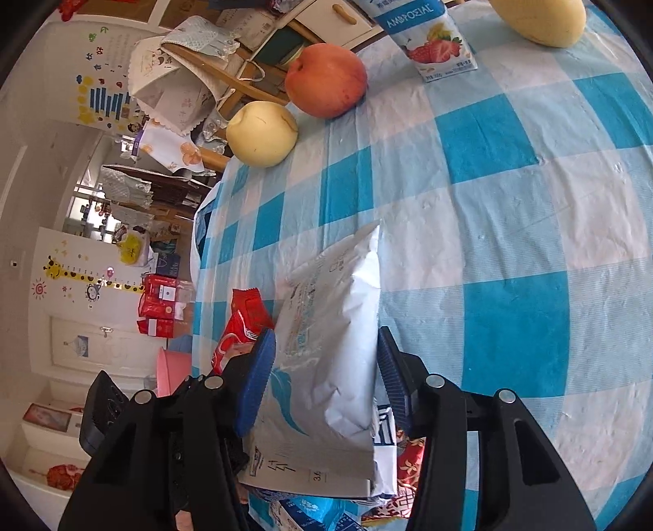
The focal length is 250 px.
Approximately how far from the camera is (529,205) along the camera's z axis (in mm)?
91

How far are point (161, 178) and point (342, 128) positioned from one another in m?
1.336

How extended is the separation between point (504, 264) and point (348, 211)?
0.115 meters

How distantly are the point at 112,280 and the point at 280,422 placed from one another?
3681 mm

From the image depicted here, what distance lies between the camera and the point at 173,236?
10.268 ft

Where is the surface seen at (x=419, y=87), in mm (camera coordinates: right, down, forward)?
(71, -143, 149)

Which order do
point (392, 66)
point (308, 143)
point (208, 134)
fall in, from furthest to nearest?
1. point (208, 134)
2. point (308, 143)
3. point (392, 66)

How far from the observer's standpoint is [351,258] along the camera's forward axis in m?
0.144

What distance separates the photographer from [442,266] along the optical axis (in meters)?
0.123

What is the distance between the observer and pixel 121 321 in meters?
2.475

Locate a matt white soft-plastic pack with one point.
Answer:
[335,347]

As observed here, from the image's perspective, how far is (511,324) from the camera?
0.091m

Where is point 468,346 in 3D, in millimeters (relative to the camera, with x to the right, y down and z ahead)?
(68, 37, 104)

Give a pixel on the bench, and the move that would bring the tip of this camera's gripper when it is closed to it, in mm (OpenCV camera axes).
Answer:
(509, 204), offset (90, -70, -30)

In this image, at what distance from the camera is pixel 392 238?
150mm

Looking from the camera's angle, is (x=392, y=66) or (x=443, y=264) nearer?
(x=443, y=264)

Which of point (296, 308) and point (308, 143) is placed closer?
point (296, 308)

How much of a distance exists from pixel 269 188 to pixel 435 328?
0.789 ft

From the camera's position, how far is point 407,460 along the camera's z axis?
9.5 centimetres
